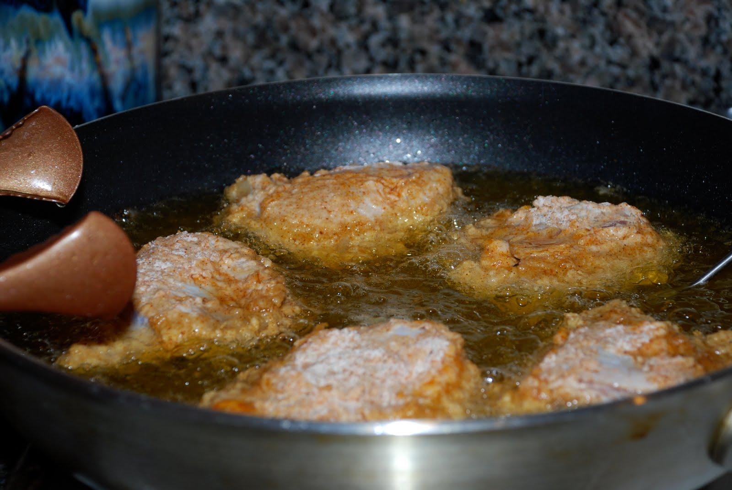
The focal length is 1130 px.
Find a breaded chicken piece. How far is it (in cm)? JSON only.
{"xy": [360, 376], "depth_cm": 41.3}
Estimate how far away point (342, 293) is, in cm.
50.0
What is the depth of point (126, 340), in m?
0.458
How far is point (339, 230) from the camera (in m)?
0.547
